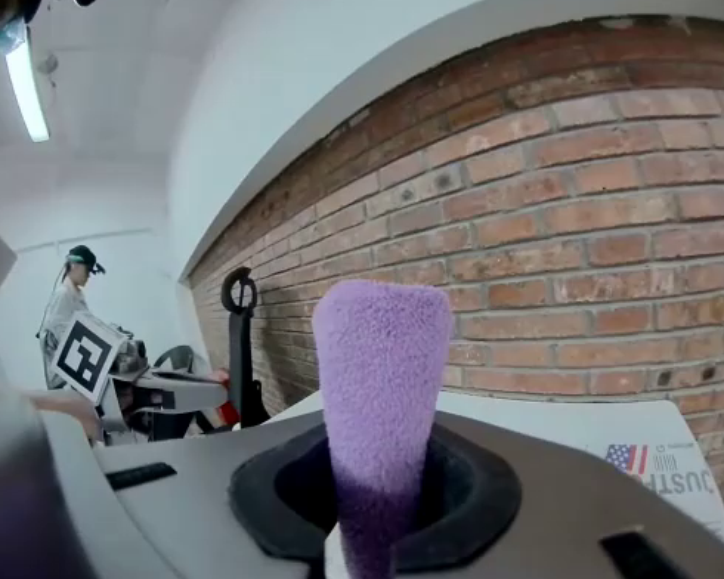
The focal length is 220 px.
* **line length the cloth near (380, 393) to the spot at (458, 219) (cm):** 42
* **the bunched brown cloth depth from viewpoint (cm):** Not in frame
